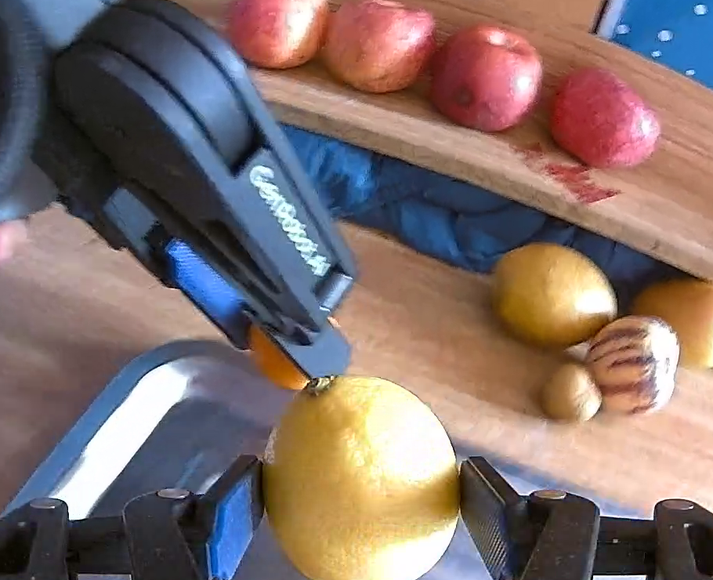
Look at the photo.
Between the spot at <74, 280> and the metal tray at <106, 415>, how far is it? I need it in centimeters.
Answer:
around 10.0 cm
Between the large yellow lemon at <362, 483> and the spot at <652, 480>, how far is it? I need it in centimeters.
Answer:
around 19.7 cm
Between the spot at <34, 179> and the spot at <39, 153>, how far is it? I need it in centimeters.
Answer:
around 0.9 cm
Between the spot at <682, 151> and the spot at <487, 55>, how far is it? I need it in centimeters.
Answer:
around 15.9 cm
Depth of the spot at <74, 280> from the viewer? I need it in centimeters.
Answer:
around 27.4 cm
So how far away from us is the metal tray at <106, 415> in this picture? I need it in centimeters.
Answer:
around 20.4 cm
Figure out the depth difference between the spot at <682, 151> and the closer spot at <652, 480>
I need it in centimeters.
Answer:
around 10.3 cm
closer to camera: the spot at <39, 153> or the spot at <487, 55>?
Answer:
the spot at <39, 153>
